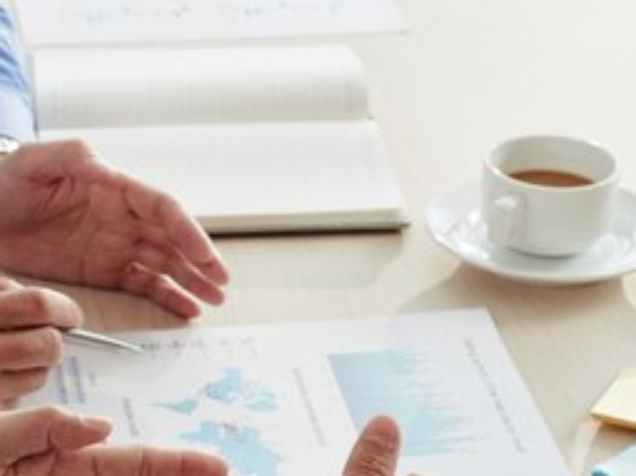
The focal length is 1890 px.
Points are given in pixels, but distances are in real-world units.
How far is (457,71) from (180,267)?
46 centimetres

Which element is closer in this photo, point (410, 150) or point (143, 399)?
point (143, 399)

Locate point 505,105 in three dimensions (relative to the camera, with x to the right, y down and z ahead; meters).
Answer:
(0.16, -0.12, 1.68)

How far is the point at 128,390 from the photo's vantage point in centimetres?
128

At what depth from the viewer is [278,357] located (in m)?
1.33

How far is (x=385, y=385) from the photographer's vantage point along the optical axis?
1.30 m

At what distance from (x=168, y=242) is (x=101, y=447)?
0.87ft

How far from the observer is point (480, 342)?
4.43 feet

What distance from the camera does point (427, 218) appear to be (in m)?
1.47

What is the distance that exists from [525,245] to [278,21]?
19.6 inches

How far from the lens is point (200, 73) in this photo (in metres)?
1.65

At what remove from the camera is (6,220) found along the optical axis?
1.45m

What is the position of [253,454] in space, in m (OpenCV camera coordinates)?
(-0.04, 0.14, 1.22)

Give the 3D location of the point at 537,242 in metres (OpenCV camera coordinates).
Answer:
(0.16, 0.00, 1.42)

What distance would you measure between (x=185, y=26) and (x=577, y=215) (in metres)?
0.54

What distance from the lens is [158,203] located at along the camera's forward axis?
141 centimetres

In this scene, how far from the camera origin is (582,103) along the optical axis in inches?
66.5

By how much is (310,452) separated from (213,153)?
1.39 feet

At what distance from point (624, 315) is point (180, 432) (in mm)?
356

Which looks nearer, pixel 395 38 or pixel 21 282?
pixel 21 282
